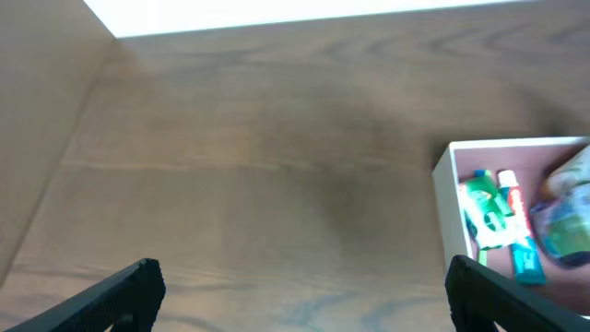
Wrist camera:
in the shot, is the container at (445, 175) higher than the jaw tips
Yes
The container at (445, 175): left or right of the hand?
Right
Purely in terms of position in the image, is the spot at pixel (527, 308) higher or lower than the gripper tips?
Lower
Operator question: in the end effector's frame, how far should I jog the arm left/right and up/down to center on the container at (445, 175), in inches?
Right by 7.6 inches, then down by 4.3 inches
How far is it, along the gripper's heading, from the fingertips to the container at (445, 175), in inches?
10.7 inches
